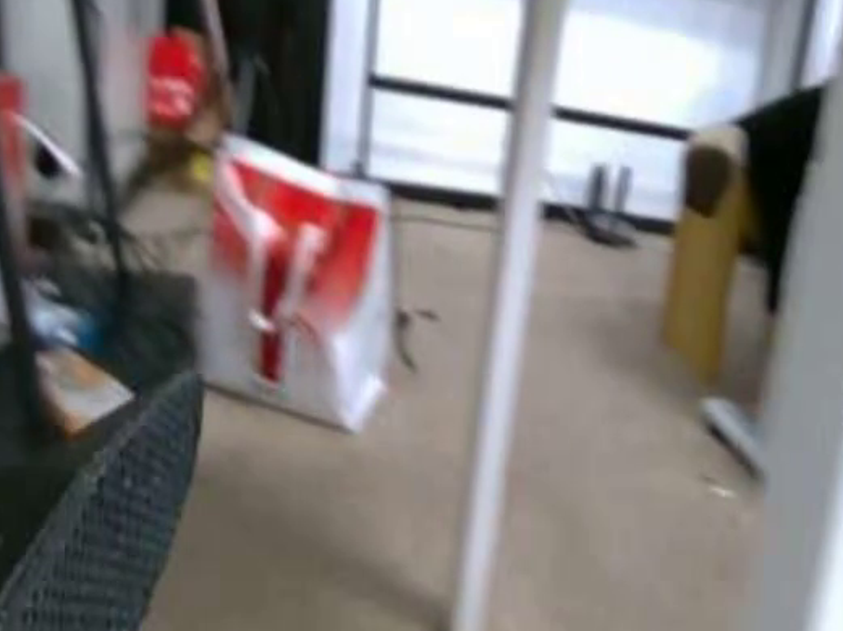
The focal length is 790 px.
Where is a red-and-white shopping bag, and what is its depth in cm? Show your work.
Location: (300, 285)
Opposite edges: (207, 273), (390, 296)
Size in the image = sqrt((390 - 207)^2 + (296 - 273)^2) = 184 px
Actual size ≈ 30.3 cm
Distance from the camera = focal length * actual size / size in the image = 790 * 30.3 / 184 = 130.1 cm
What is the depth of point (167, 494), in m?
0.11
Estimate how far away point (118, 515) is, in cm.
9.3
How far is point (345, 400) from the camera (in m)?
1.30
